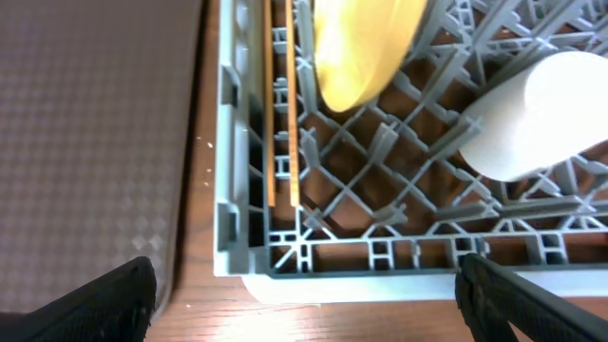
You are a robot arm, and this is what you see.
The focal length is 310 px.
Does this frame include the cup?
yes

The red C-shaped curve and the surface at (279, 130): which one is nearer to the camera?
not in view

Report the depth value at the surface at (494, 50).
28.0 cm

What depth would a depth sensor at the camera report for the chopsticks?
28.0 cm

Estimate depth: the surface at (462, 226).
26.4 cm

